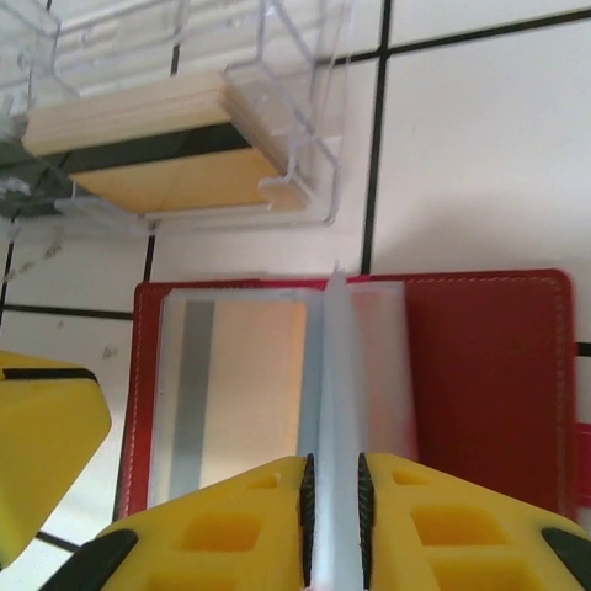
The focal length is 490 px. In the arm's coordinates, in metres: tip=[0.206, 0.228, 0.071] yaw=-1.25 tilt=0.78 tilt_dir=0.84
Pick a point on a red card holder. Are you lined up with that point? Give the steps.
Red card holder: at (488, 381)
Where the gripper would land, going straight down: (423, 448)
Error right in the picture: about 0.020 m
Error up in the picture: about 0.019 m
Picture right, in the arm's axes = (cos(yaw), sin(yaw)) = (cos(-1.25), sin(-1.25)) = (0.315, -0.949)
Picture up, in the arm's axes = (-sin(yaw), cos(yaw)) = (0.949, 0.315)
Move = error right * picture right + error up * picture up = 0.020 * (0.315, -0.949) + 0.019 * (0.949, 0.315) = (0.024, -0.013) m
Goal = tip + move = (0.206, 0.228) + (0.024, -0.013) = (0.230, 0.215) m
Length of the move = sqrt(0.024^2 + (-0.013)^2) = 0.027 m
Lined up (within 0.02 m)? 0.027 >= 0.02, so no
